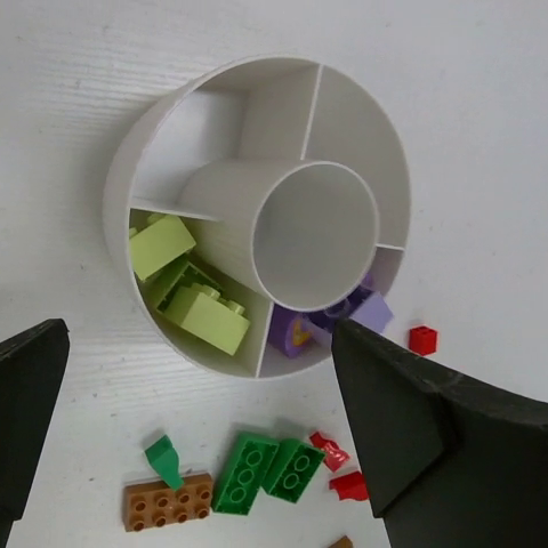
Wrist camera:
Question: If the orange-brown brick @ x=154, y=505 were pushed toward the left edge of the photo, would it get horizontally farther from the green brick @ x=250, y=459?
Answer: yes

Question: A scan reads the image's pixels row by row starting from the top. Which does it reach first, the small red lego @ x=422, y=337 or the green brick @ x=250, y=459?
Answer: the small red lego

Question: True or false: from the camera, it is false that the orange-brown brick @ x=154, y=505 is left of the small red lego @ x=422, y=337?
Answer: false

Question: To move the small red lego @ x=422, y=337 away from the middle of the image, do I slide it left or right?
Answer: right

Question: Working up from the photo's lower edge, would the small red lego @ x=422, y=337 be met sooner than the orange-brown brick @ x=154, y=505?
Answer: no

